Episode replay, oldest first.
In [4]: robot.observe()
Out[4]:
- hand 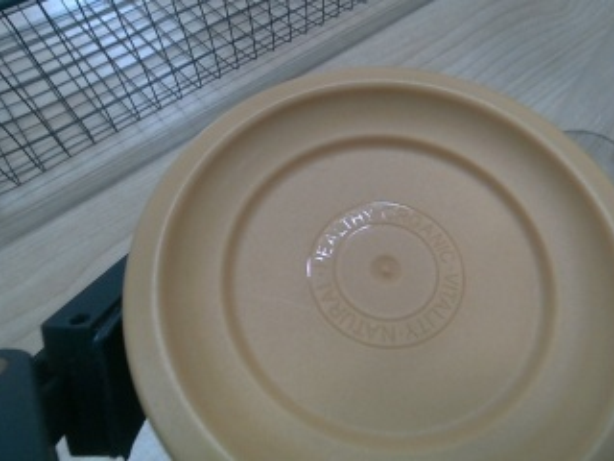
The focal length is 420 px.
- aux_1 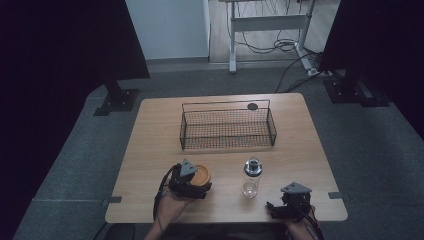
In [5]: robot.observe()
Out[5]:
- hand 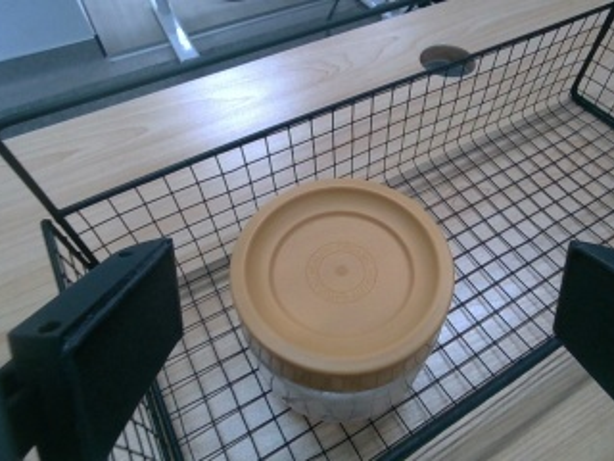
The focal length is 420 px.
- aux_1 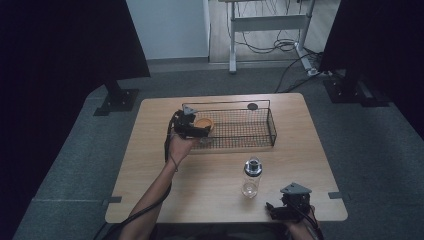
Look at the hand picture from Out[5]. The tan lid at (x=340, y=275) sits 15 centimeters from the camera.
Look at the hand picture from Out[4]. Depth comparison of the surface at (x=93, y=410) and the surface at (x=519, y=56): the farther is the surface at (x=519, y=56).
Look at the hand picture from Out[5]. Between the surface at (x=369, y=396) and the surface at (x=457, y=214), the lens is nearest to the surface at (x=369, y=396).
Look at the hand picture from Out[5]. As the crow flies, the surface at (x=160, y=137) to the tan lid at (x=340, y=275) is 22 centimeters.
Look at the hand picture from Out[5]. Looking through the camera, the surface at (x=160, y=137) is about 32 centimeters away.
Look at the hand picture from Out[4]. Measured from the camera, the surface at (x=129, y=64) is 26 centimeters away.
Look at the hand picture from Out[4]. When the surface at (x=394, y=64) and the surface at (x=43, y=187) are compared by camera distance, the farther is the surface at (x=394, y=64).
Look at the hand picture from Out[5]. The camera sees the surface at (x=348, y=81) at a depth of 35 centimeters.
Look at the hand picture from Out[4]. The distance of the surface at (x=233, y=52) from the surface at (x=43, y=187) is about 13 centimeters.
